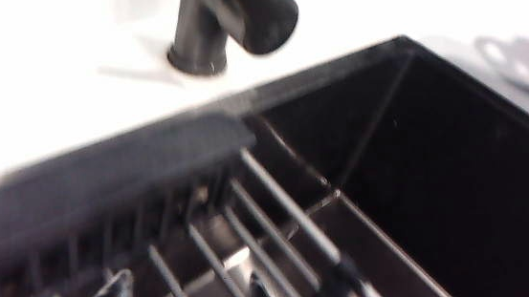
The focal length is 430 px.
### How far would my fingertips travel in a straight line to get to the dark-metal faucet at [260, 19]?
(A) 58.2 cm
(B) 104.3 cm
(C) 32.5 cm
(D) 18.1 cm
D

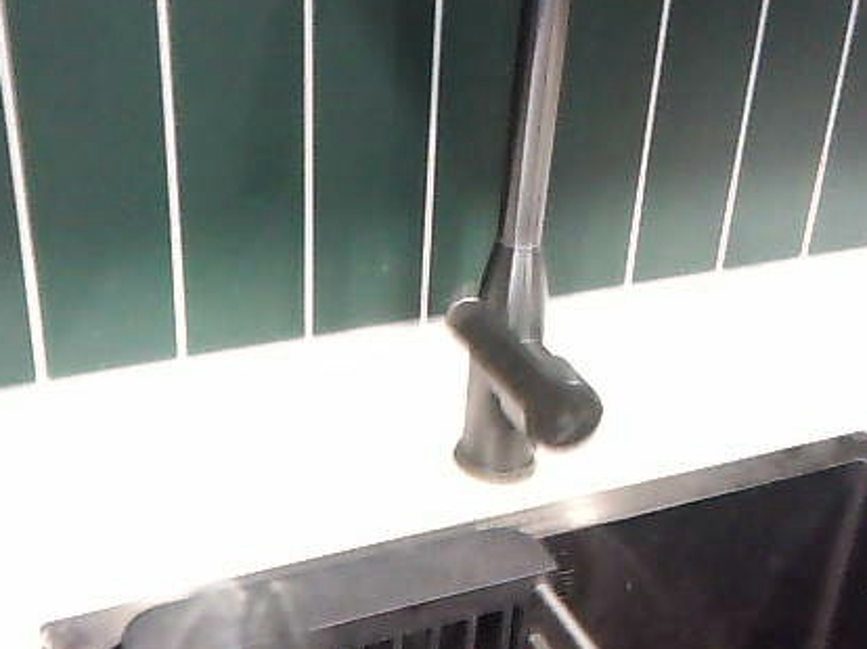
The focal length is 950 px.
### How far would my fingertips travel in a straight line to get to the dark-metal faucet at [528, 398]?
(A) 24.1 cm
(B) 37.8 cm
B

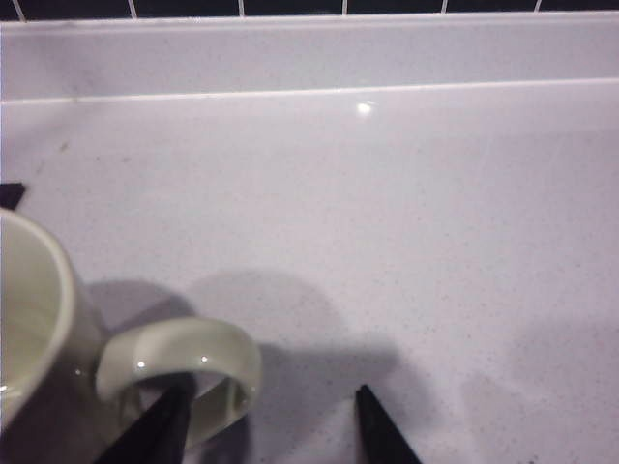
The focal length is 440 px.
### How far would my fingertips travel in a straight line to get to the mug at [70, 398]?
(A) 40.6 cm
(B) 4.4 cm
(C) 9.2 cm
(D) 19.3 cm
B

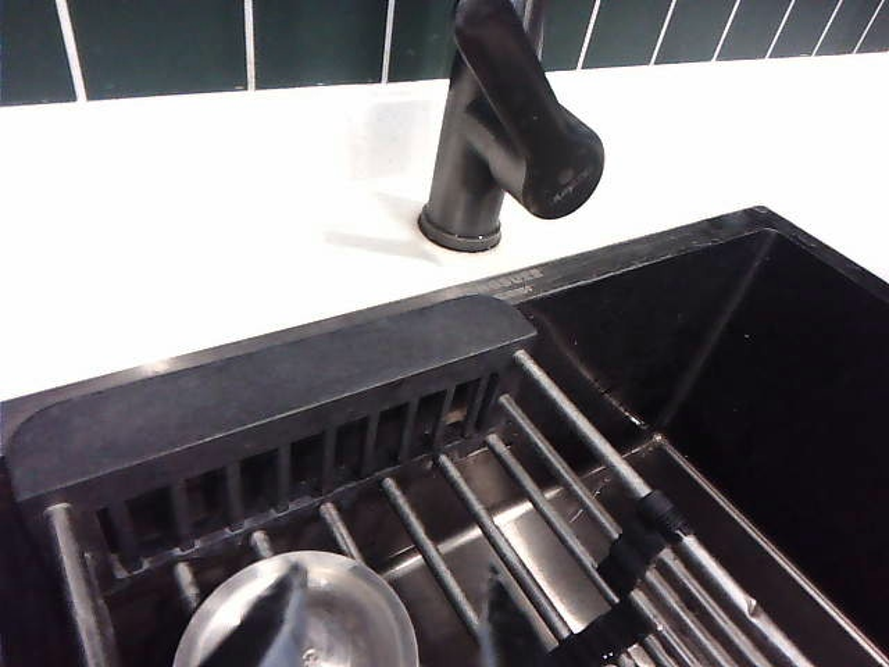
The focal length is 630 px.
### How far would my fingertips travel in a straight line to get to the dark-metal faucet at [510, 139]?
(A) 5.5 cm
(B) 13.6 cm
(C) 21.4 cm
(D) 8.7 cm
C

